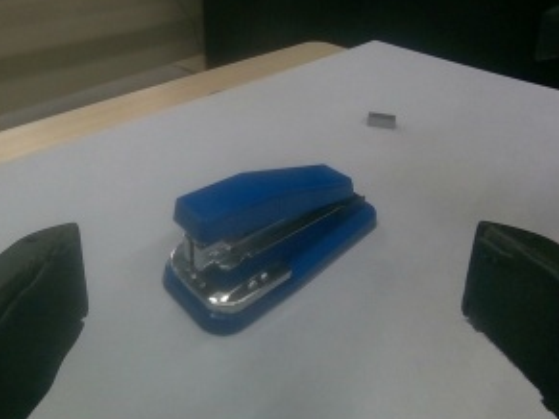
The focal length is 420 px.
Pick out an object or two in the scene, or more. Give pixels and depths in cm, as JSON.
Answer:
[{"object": "stapler", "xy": [266, 243], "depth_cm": 21.6}]

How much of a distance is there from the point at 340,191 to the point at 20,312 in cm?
20.0

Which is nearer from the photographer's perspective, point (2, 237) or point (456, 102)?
point (2, 237)

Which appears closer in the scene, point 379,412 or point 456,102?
point 379,412

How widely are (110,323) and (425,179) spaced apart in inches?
9.39

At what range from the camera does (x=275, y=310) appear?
0.699 feet

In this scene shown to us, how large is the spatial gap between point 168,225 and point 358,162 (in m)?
0.158

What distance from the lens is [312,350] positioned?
19.7 centimetres

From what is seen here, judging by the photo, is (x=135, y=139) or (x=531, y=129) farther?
(x=531, y=129)

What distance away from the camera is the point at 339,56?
52.1 cm

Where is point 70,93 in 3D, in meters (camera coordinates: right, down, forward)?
(-0.736, -0.410, 1.392)

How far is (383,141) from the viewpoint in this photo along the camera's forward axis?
0.362 m

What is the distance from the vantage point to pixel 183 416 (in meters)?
0.167

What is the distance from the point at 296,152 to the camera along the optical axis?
33.9 cm

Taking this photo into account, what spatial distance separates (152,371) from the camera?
180mm

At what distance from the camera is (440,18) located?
0.784 metres

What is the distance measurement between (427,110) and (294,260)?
0.259m

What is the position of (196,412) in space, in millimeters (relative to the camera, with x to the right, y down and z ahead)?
(-34, 84, 168)
